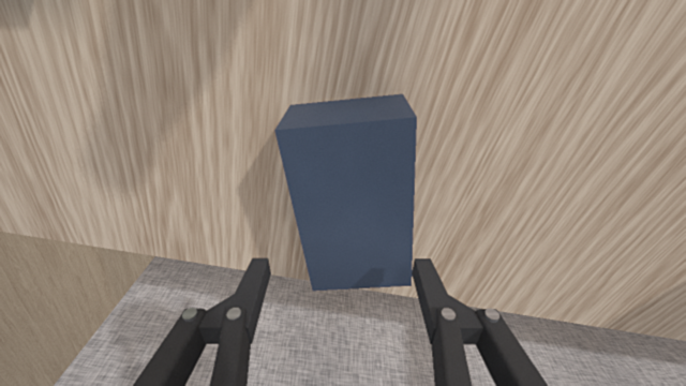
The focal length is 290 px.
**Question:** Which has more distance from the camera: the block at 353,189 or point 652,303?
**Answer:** point 652,303

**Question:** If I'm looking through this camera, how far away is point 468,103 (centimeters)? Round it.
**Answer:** 14

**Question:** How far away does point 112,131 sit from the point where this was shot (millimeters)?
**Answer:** 154

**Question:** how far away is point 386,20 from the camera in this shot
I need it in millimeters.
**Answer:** 124

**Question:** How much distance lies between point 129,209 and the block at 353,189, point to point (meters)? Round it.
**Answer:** 0.15

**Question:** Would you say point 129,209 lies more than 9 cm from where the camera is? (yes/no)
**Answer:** yes

